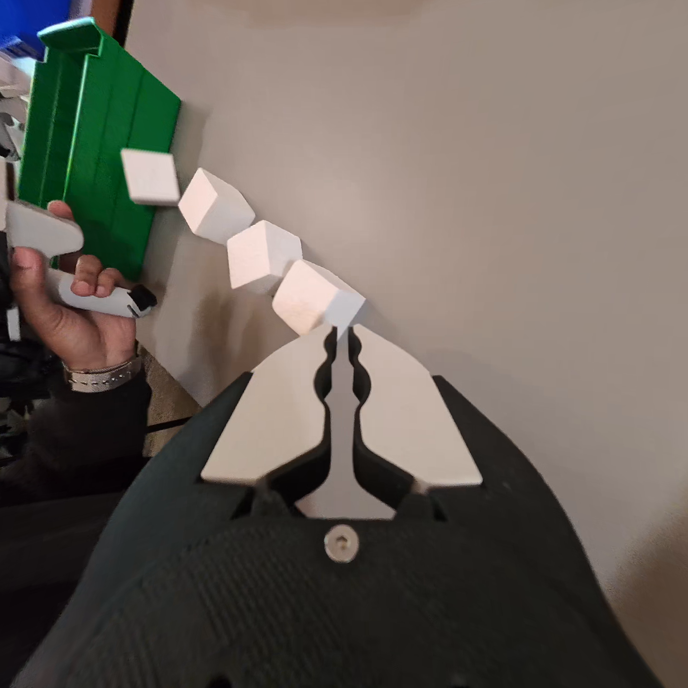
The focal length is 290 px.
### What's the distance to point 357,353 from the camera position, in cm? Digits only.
11.2

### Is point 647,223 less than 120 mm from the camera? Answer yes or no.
No

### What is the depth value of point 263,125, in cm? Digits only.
31.8

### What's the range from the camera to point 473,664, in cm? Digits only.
3.9

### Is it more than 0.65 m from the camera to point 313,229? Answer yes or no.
No

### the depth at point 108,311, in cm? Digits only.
29.2

